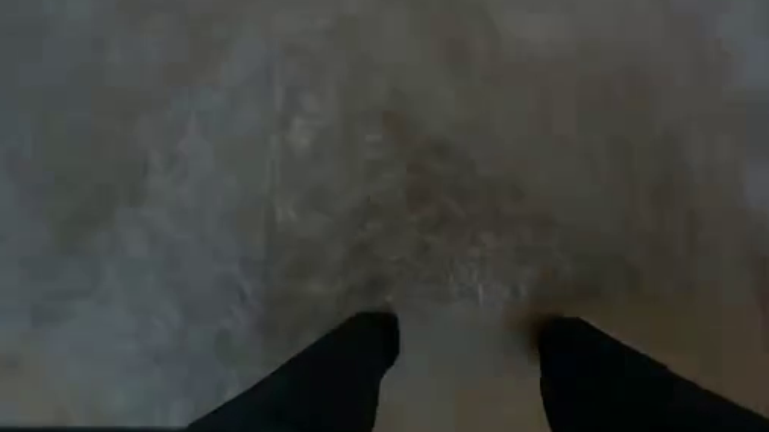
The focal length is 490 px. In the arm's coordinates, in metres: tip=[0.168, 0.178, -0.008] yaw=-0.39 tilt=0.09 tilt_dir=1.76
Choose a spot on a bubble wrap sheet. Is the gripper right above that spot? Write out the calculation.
Bubble wrap sheet: pixel (451, 293)
Where the gripper would land: (457, 324)
Offset right in the picture ≈ -0.002 m
Offset up in the picture ≈ 0.010 m
Picture right, in the arm's axes = (cos(yaw), sin(yaw)) = (cos(-0.39), sin(-0.39)) = (0.925, -0.380)
Picture up, in the arm's axes = (-sin(yaw), cos(yaw)) = (0.380, 0.925)
Move = offset right × picture right + offset up × picture up = -0.002 × (0.925, -0.380) + 0.010 × (0.380, 0.925) = (0.002, 0.010) m
Target = tip + move = (0.168, 0.178) + (0.002, 0.010) = (0.170, 0.188) m
Length of the move = √(0.002² + 0.010²) = 0.010 m
Lined up (within 0.02 m)? 0.010 < 0.02, so yes
